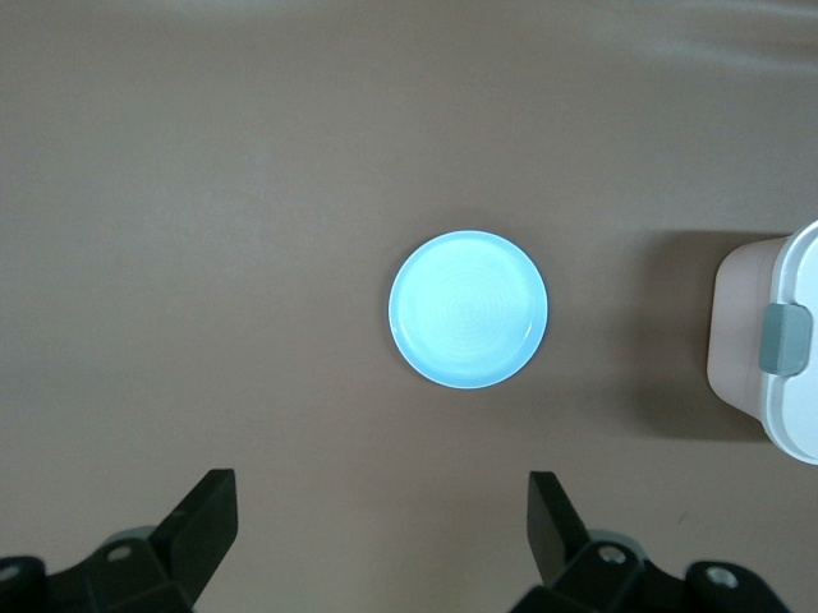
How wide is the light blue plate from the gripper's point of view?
Approximately 7.4 in.
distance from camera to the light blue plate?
Approximately 23.4 in.
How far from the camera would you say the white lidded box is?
Approximately 17.9 in.
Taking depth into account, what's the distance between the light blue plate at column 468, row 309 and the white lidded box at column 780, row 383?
Approximately 12.4 in.
